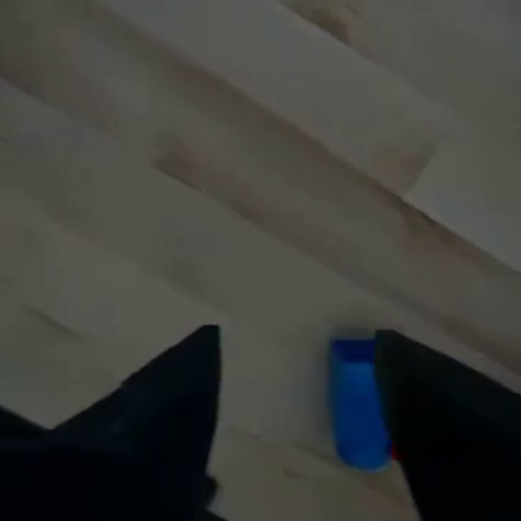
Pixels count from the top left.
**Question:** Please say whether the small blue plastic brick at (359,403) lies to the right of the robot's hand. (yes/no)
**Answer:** Yes

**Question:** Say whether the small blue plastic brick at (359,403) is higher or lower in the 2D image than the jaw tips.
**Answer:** Lower

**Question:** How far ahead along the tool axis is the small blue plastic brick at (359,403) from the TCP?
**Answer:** 0.079 m

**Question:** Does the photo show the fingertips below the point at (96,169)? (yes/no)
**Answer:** Yes

